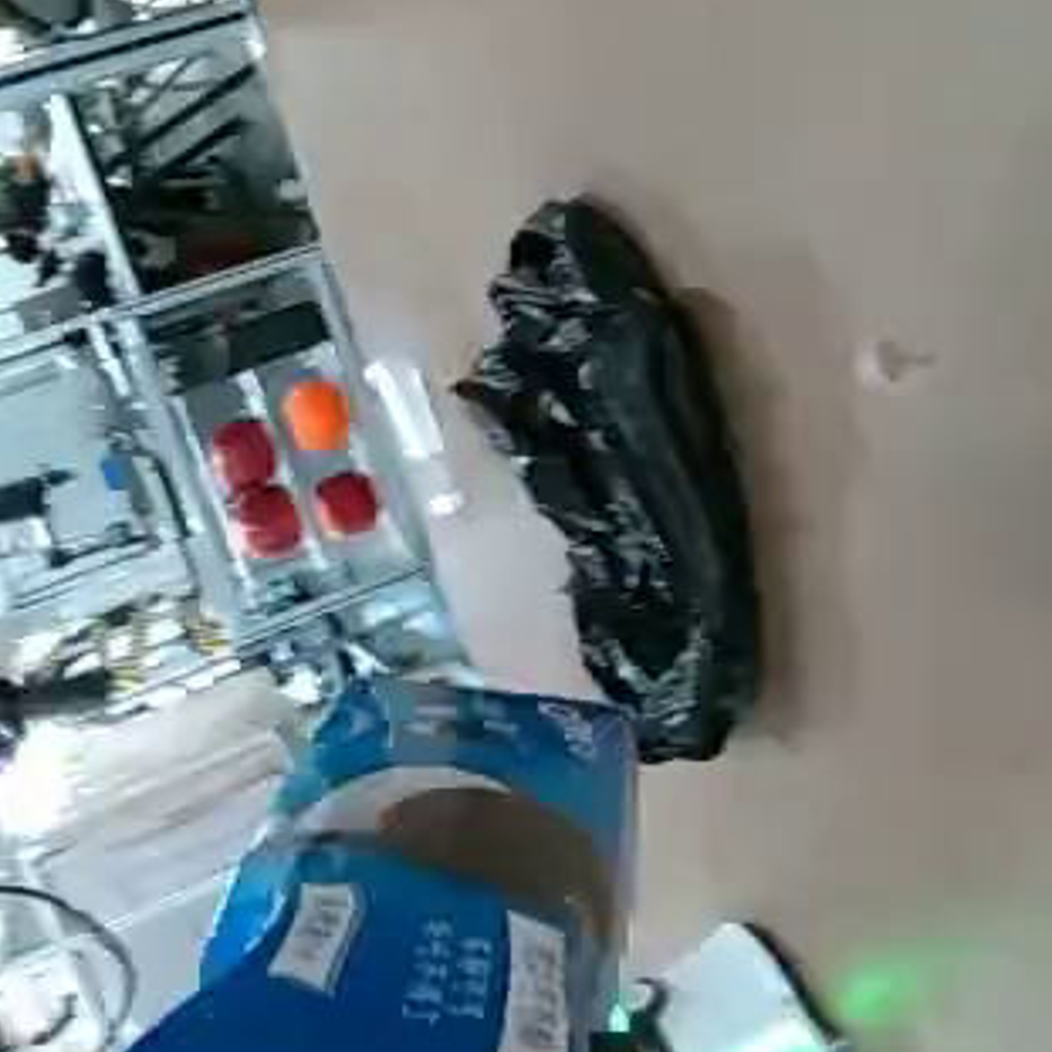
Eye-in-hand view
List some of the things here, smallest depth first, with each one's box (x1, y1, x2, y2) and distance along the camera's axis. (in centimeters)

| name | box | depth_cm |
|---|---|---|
| black plastic bag | [457, 200, 761, 761] | 78.1 |
| orange ball | [284, 379, 352, 453] | 138.2 |
| red ball | [315, 470, 382, 538] | 138.4 |
| red ball | [206, 419, 277, 494] | 141.9 |

